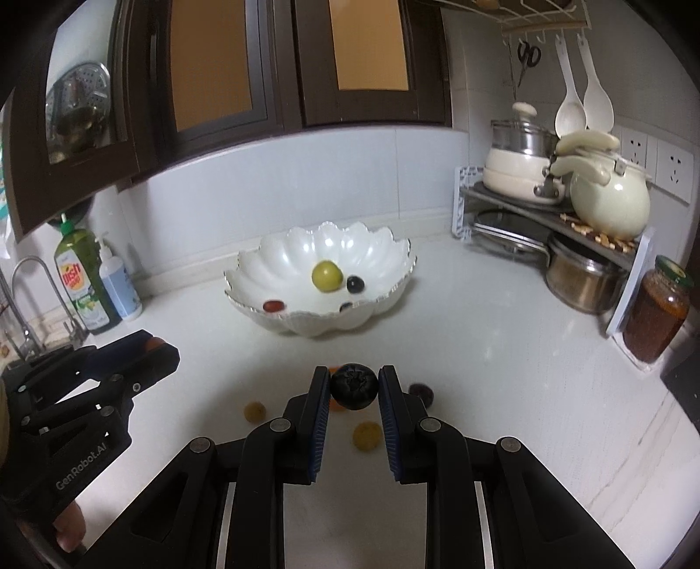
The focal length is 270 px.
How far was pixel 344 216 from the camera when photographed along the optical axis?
21.22 inches

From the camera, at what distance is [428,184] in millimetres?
544

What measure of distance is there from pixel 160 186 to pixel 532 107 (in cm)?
72.0

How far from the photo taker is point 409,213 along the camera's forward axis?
571 millimetres

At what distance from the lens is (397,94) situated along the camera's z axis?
18.46 inches

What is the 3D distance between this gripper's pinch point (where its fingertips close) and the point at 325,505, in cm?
14.2

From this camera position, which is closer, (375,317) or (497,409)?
(497,409)

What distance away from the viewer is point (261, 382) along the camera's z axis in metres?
0.291

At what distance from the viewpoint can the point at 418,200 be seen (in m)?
0.560

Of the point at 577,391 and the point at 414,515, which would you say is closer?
the point at 414,515

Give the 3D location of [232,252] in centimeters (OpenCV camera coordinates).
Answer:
(-24.9, -10.0, 51.0)

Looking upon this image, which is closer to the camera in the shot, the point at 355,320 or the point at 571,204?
the point at 355,320

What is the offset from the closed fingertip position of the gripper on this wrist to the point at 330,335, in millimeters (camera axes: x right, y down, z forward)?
(-32, 9, 221)

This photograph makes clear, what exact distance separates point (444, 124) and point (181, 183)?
601 mm

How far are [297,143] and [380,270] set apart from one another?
28.3 cm

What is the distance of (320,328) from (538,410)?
264 mm

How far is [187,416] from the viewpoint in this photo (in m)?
0.248

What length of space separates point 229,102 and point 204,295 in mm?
451

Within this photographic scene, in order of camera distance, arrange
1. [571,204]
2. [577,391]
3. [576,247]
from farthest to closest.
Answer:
[571,204] → [576,247] → [577,391]

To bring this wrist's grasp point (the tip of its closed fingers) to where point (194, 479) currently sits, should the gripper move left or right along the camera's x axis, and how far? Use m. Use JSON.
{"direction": "left", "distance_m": 0.041}

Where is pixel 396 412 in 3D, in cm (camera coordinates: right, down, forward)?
(1.4, 3.7, 8.2)

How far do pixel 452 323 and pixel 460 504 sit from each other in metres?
0.325

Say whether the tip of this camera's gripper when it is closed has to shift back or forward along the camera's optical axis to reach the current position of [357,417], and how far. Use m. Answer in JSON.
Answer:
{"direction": "forward", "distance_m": 0.118}

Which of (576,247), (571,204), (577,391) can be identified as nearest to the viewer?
(577,391)

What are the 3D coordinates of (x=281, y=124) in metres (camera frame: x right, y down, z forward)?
(-0.156, -0.380, 0.477)

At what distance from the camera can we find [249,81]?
17.05 inches

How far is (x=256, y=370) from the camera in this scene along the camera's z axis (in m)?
0.306
